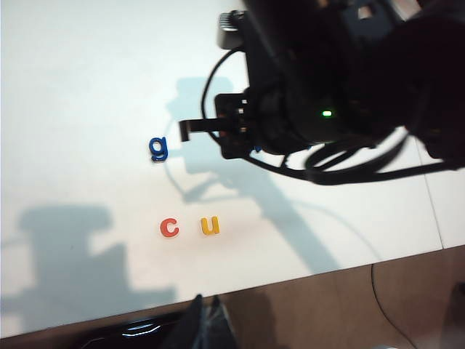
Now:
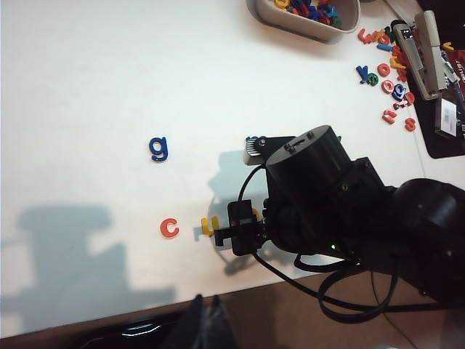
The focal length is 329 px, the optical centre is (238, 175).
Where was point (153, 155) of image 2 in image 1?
[153, 155]
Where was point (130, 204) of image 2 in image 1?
[130, 204]
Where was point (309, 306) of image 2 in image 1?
[310, 305]
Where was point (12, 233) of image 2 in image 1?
[12, 233]
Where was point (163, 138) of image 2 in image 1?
[163, 138]
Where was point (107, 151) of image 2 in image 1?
[107, 151]
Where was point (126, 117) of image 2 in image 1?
[126, 117]
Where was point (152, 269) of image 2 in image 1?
[152, 269]
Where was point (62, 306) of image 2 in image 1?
[63, 306]
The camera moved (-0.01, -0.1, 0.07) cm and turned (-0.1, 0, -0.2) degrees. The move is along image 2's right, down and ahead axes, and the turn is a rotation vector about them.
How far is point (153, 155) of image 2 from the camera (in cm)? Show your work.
Match in image 1: (153, 155)
Lens distortion: small
With the camera's turn undone = (153, 155) rotated by (0.1, 0, 0.2) degrees = (153, 154)
Shift in y = 154 - 155 = -1 px, too small to triangulate
Depth by eye ≈ 43.4 cm
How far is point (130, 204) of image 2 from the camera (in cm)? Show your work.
Match in image 1: (130, 204)
Lens distortion: small
With the camera's turn undone = (130, 204) rotated by (0.1, 0, 0.2) degrees = (130, 203)
Shift in y = 203 - 204 = -1 px, too small to triangulate
Depth by eye ≈ 41.3 cm
